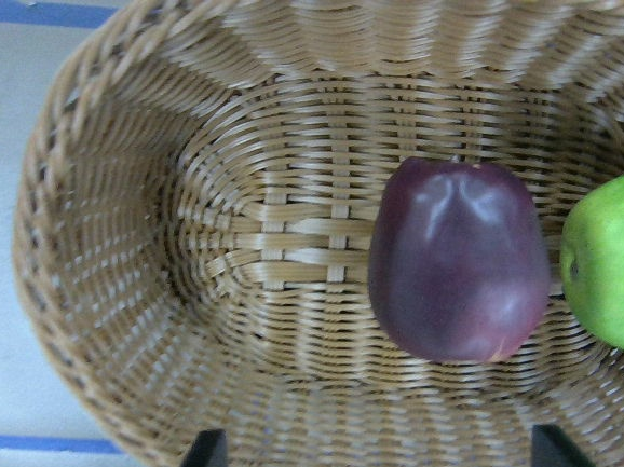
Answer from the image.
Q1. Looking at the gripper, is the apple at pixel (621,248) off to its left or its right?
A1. Right

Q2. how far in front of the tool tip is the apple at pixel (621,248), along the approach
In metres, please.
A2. About 0.046 metres

